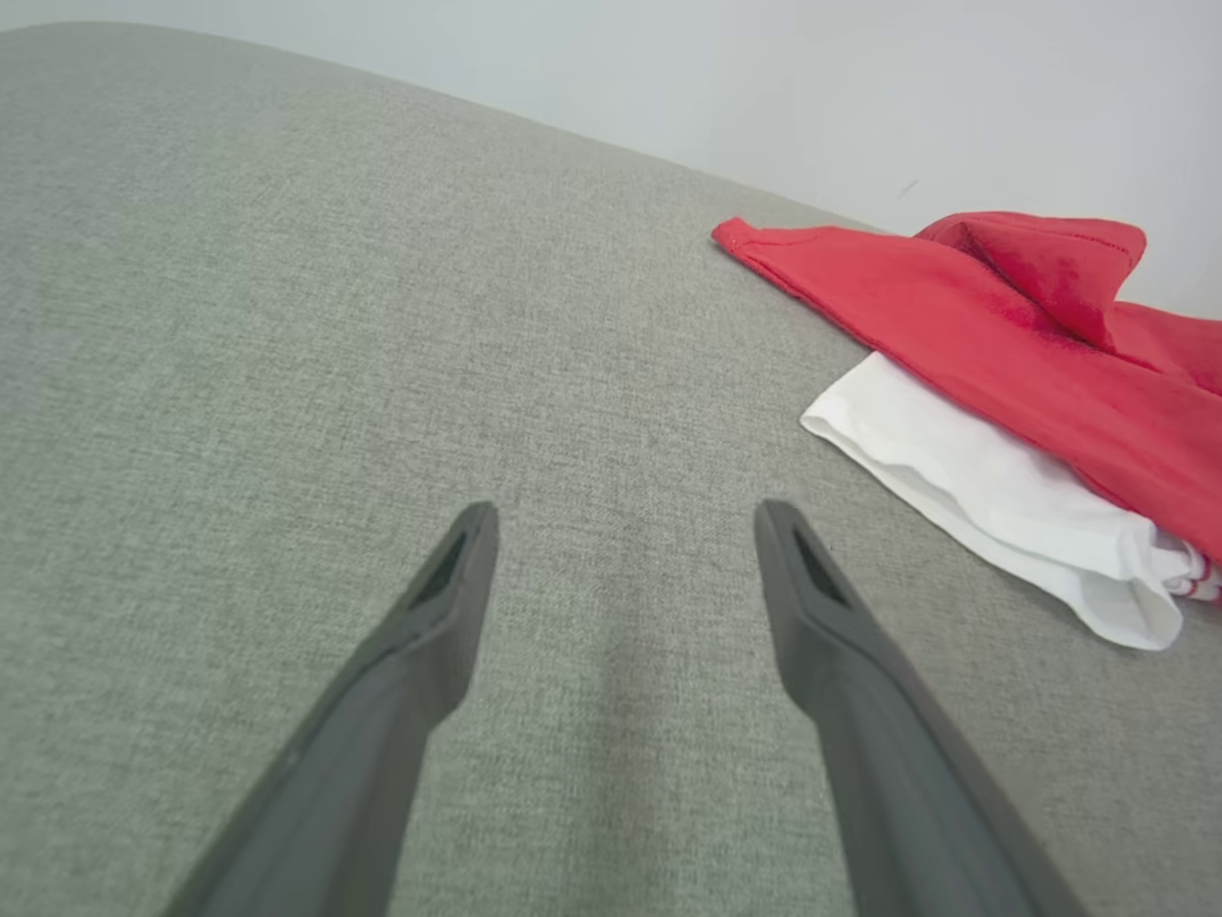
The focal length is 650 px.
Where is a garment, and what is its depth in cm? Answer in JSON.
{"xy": [1004, 498], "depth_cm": 20.3}
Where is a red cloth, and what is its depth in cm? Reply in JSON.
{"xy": [1192, 412], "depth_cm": 25.2}
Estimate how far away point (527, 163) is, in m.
0.300
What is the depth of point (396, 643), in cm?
7.6
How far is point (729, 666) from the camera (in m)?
0.148
